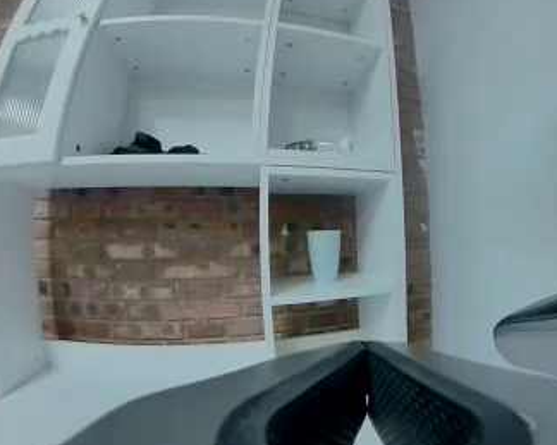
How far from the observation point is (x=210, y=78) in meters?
0.74

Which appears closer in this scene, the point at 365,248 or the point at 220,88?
the point at 365,248

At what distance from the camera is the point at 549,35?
33.6 cm

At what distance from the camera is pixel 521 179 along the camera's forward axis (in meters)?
0.48

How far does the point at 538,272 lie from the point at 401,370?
705mm

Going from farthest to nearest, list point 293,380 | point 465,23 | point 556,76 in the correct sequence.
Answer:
point 465,23, point 556,76, point 293,380

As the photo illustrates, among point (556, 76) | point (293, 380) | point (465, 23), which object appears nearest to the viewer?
point (293, 380)

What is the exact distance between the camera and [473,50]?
23.63 inches

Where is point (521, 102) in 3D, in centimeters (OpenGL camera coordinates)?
(62.9, 34.4, -45.7)

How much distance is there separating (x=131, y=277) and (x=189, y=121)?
481 mm

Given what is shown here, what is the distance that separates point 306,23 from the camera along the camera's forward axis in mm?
788

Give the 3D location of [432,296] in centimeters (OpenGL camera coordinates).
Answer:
(56.9, -29.4, -85.0)

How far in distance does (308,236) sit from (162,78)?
24.99 inches

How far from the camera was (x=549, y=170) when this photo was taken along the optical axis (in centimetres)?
39.8

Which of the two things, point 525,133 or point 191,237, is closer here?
point 525,133

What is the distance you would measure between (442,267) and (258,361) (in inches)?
27.18

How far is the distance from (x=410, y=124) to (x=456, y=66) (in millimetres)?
286

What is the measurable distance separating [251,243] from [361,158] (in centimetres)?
43.6

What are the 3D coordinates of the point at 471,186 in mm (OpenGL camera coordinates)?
(598, 119, -660)

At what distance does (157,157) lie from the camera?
0.49 m

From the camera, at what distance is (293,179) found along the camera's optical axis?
548 mm

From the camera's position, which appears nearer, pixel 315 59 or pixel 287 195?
pixel 315 59

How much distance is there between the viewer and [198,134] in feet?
2.44
